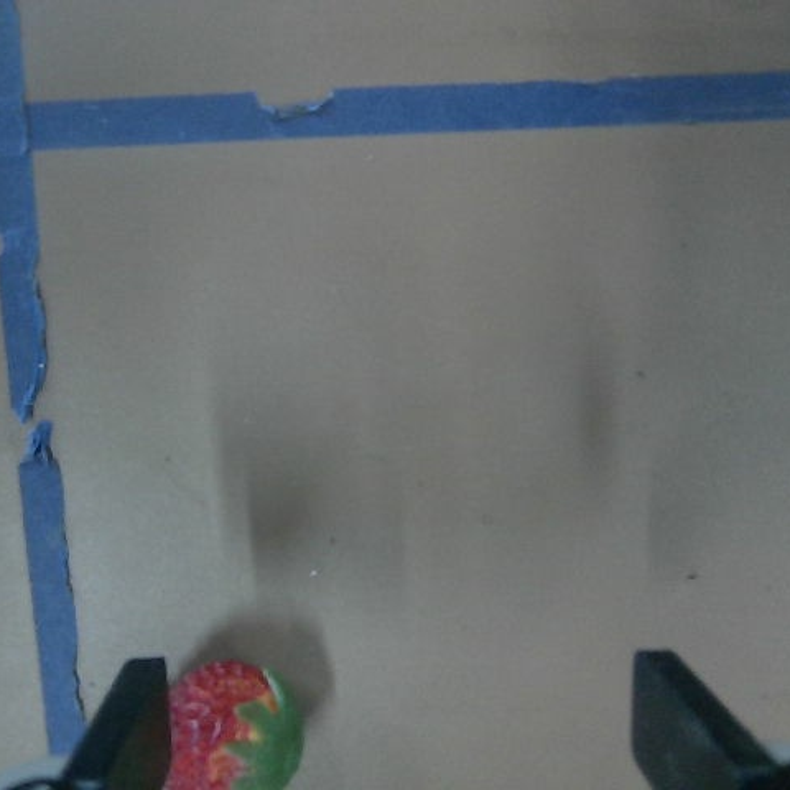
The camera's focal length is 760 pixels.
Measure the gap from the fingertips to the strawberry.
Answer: Approx. 3.6cm
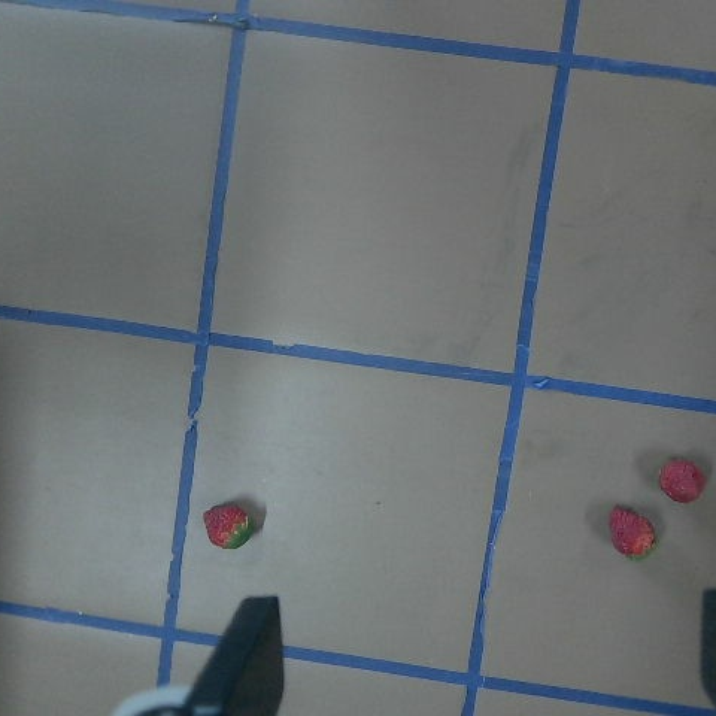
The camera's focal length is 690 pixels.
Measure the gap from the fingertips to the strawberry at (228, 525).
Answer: Approx. 39.2cm
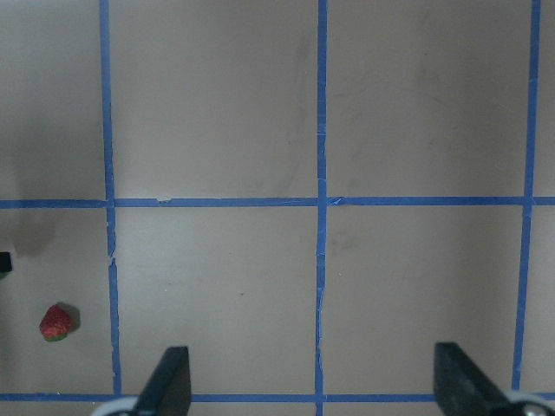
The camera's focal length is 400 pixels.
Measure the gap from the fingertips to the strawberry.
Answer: Approx. 39.8cm
